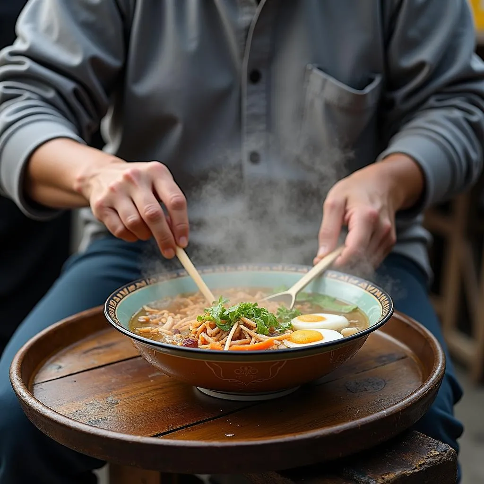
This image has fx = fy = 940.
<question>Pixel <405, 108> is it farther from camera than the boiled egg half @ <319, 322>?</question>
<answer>yes</answer>
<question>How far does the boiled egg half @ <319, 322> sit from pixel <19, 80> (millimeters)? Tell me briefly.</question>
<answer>Pixel <19, 80> and the boiled egg half @ <319, 322> sit about 532 millimeters from each other.</answer>
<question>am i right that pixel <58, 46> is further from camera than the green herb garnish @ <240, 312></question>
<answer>yes</answer>
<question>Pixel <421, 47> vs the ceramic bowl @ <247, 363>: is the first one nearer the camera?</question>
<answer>no</answer>
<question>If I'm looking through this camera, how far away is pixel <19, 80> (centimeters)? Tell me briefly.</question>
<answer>In this image, the depth of pixel <19, 80> is roughly 120.3 centimeters.</answer>
